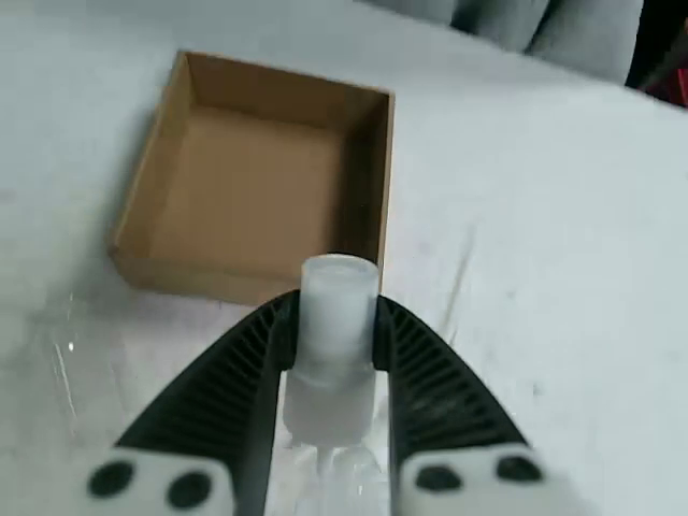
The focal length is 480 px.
what is distance of the spot at pixel x=396, y=272 to the camera
Answer:
35.4 centimetres.
Can you tell how far the spot at pixel x=499, y=114 is from the camera?
Answer:
45.0 centimetres.
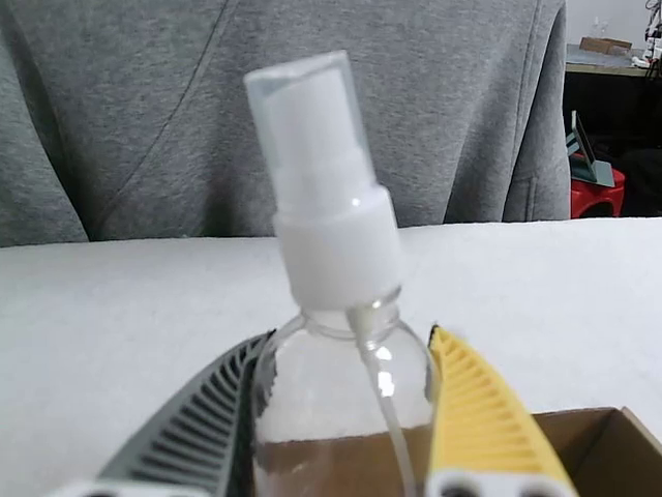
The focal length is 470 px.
what is distance of the spot at pixel x=269, y=417 to the camera
Answer:
9.9 centimetres.
Can you tell how far the spot at pixel x=67, y=476 is from the camera?
Answer:
19.4 centimetres.
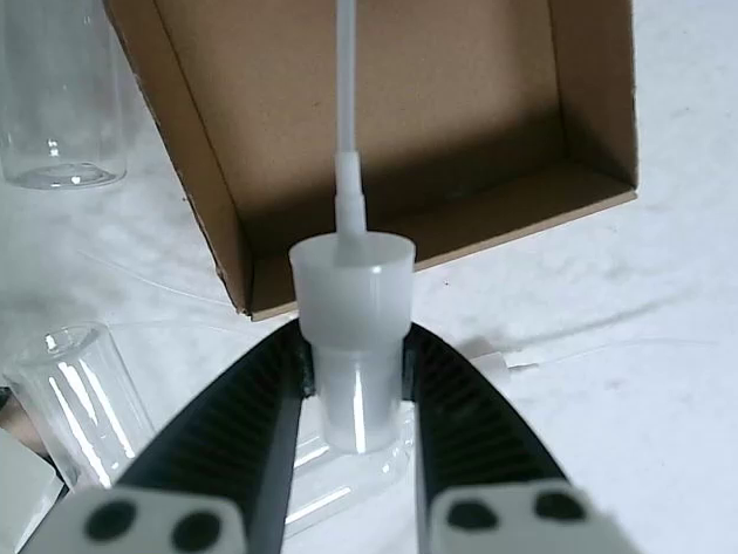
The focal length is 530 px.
what is distance of the spot at pixel x=409, y=72 to the camera
Answer:
22.3 centimetres.
Can you tell how far the spot at pixel x=492, y=511 is from the camera?
Answer:
7.4 centimetres.
